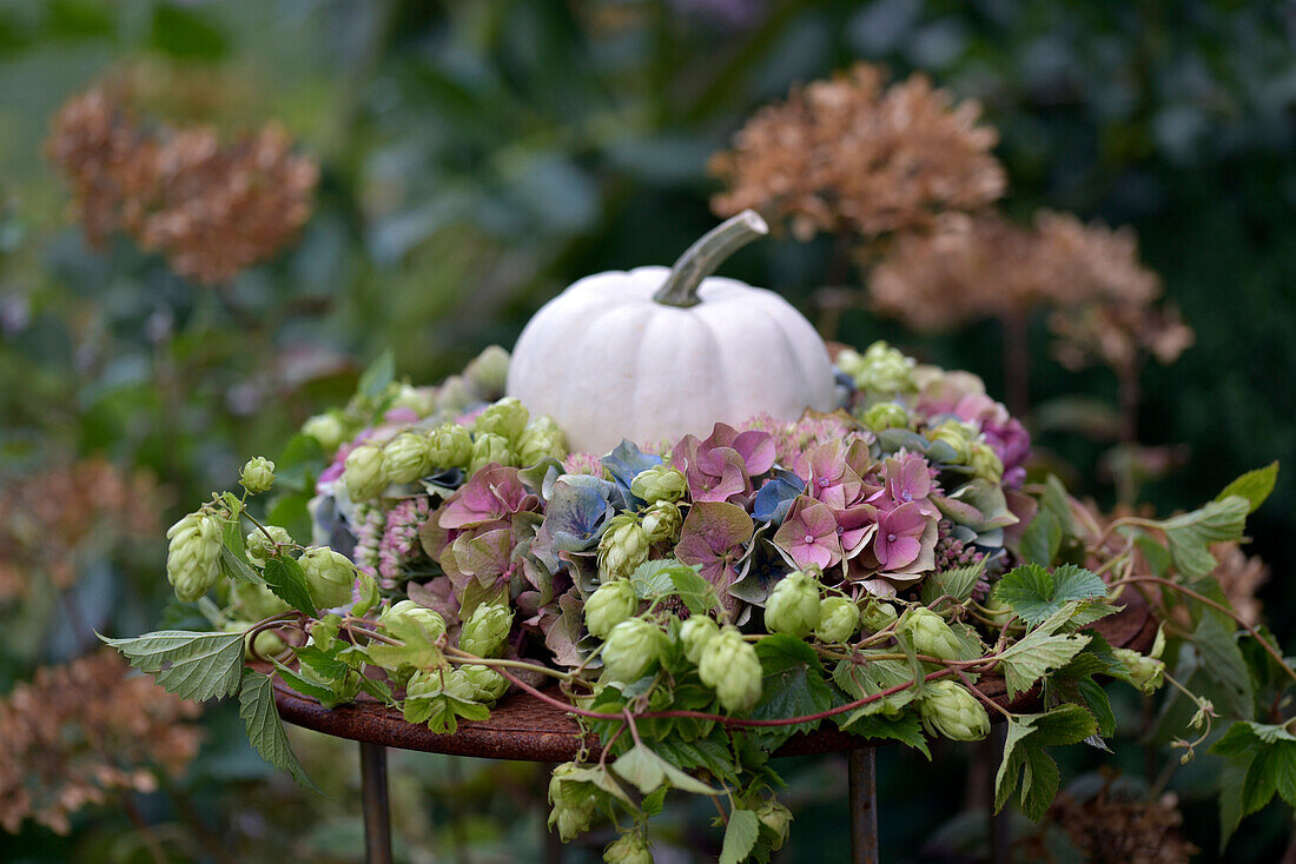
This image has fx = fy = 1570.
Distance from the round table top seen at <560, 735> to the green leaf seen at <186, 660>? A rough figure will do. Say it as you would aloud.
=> Six inches.
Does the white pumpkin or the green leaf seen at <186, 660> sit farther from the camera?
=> The white pumpkin.
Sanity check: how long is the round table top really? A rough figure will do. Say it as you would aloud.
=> Thirteen inches.
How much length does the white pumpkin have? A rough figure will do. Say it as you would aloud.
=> Six inches.
